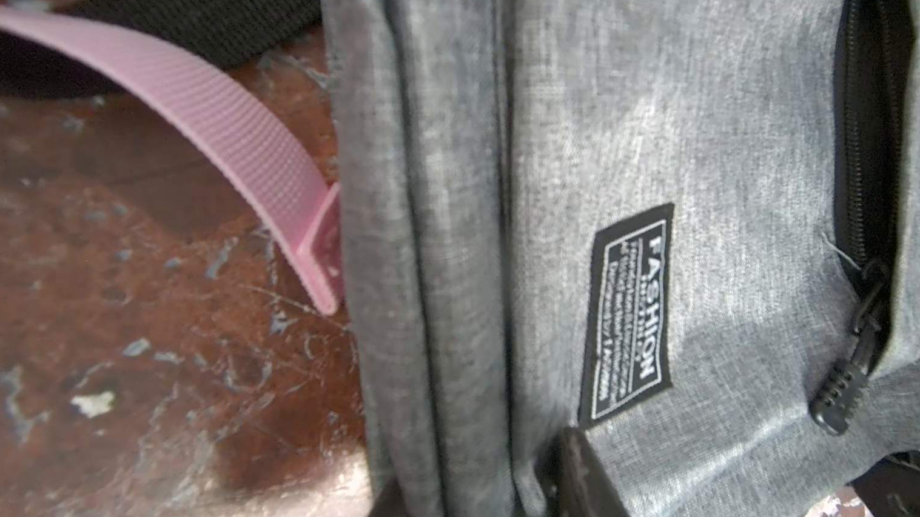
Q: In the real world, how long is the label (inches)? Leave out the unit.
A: 2.1
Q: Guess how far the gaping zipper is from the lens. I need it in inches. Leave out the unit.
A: 5.3
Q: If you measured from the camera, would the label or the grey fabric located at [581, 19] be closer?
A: grey fabric
